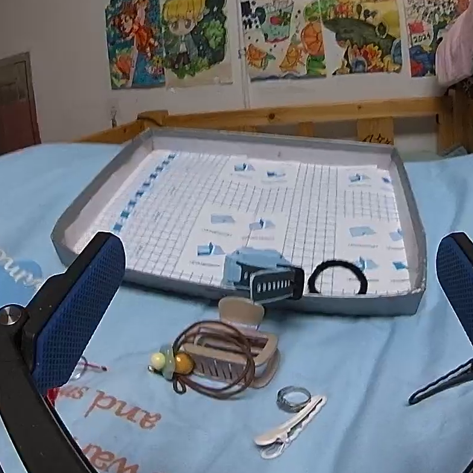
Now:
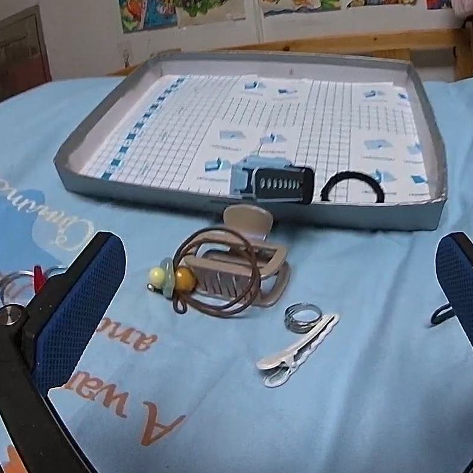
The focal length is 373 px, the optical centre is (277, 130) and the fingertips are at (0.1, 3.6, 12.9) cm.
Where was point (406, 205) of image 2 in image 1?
[388, 296]
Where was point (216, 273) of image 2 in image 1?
[213, 360]
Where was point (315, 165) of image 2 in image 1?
[302, 255]
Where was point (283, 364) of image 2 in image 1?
[278, 440]
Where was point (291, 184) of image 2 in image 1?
[283, 284]
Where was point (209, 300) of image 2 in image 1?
[206, 382]
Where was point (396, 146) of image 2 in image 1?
[379, 232]
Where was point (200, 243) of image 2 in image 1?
[198, 333]
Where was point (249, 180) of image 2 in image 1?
[242, 275]
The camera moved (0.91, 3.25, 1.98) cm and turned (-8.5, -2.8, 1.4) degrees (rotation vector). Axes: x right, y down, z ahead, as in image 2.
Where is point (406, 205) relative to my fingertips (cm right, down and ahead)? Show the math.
In image 1: (388, 296)
Lens distortion: too large to triangulate
Depth ≈ 24.7 cm
Right of the camera ≈ 9.1 cm
Down from the camera ≈ 5.3 cm
From the fingertips = (right, down, depth) − fingertips = (9.1, 5.3, 24.7) − (0.1, 3.6, 12.9) = (9.0, 1.7, 11.8) cm
Is that point where the fingertips would close? no
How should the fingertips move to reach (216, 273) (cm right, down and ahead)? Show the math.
In image 1: (213, 360)
Lens distortion: too large to triangulate
Depth ≈ 20.5 cm
Right of the camera ≈ -3.6 cm
Down from the camera ≈ 8.4 cm
From the fingertips = (right, down, depth) − fingertips = (-3.6, 8.4, 20.5) − (0.1, 3.6, 12.9) = (-3.7, 4.8, 7.6) cm
Is that point where the fingertips would close? no
